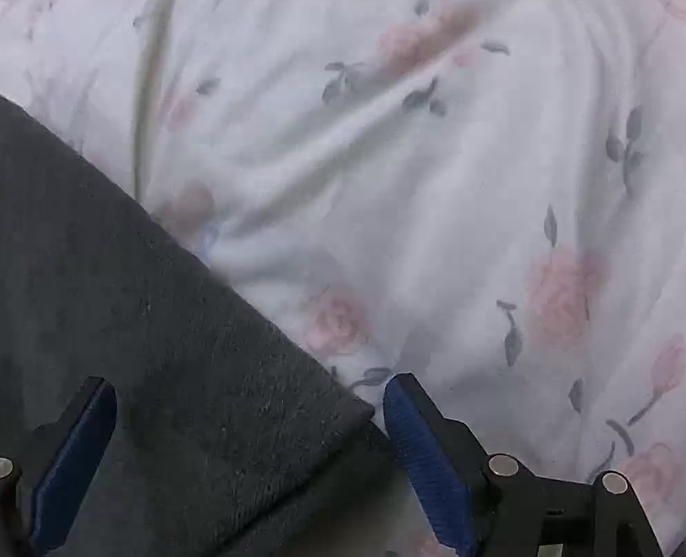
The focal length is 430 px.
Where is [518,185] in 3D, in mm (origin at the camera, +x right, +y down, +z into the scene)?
(52, -26, 114)

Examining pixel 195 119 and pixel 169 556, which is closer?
pixel 169 556

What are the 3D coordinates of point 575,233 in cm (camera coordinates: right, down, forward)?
(6.9, -1.2, 11.0)

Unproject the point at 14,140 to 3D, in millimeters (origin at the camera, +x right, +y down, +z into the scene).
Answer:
(-160, -71, 156)

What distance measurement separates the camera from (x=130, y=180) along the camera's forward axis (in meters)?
0.147

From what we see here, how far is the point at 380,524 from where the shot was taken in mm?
119

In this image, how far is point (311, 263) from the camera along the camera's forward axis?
128 mm

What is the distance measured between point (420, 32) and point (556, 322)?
94 mm

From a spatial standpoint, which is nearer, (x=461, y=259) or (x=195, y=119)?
(x=461, y=259)

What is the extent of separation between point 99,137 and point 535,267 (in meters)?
0.175

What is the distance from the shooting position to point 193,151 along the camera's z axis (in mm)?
139

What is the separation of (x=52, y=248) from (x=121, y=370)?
2.52 inches

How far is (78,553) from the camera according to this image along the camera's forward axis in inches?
4.70

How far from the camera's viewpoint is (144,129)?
14.6 centimetres

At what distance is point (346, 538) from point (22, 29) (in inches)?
14.26

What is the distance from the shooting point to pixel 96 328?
0.447 ft

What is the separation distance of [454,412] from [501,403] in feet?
0.047

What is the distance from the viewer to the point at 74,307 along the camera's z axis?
140 millimetres

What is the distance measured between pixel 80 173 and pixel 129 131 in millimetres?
27

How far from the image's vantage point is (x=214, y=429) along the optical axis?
0.394 feet
